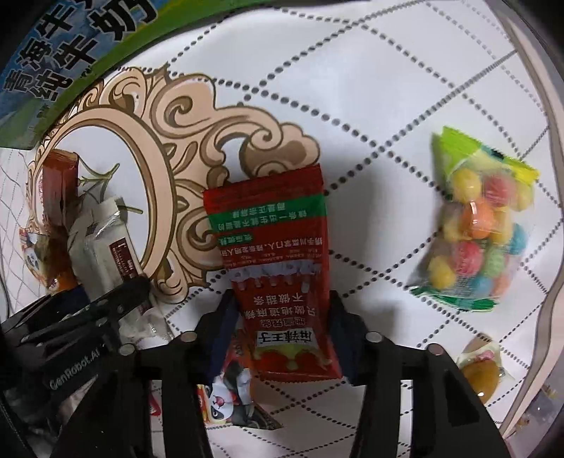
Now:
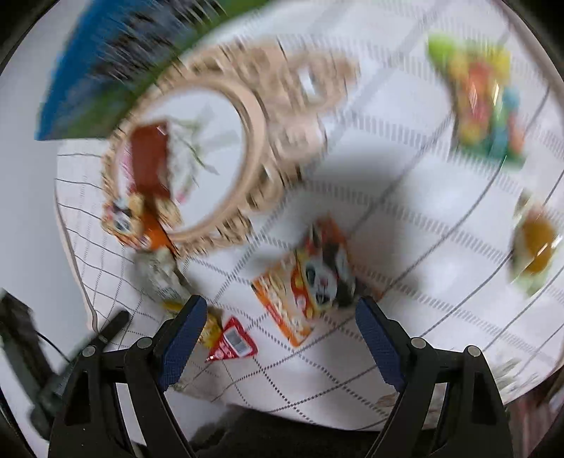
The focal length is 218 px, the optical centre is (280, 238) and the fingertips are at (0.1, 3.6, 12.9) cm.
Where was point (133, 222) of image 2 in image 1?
[40, 263]
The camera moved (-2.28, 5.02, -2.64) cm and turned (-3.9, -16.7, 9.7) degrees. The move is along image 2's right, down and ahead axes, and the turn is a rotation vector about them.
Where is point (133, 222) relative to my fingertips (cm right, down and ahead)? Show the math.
Match in image 1: (40, 263)
Lens distortion: too large to triangulate
Depth by eye ≈ 21.2 cm
Right of the camera ≈ -17.3 cm
Down from the camera ≈ -2.0 cm
Offset = (right, down, depth) - fingertips = (-17.3, -2.0, 21.2) - (0.1, 3.6, 12.9) = (-17.4, -5.6, 8.3) cm
Would the fingertips close on that exact spot? no
